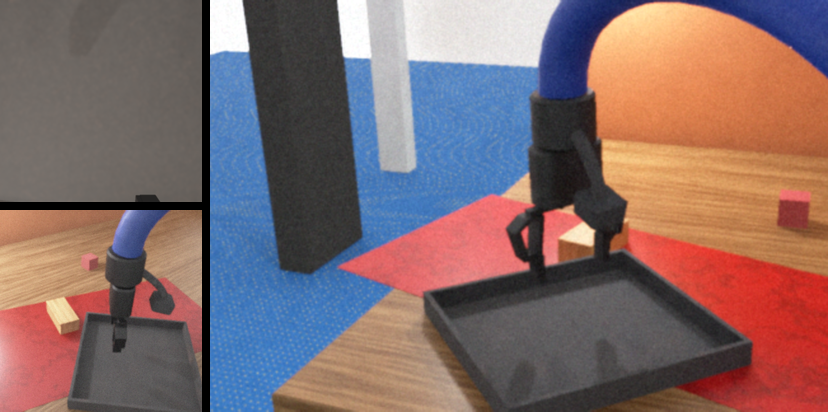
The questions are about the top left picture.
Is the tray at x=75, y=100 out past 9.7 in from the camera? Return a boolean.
false
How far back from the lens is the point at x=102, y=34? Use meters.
about 0.134 m
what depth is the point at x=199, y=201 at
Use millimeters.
about 165 mm
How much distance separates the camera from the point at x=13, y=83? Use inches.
about 5.4 in
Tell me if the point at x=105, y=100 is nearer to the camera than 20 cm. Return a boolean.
true
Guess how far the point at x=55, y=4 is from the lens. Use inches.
about 5.0 in
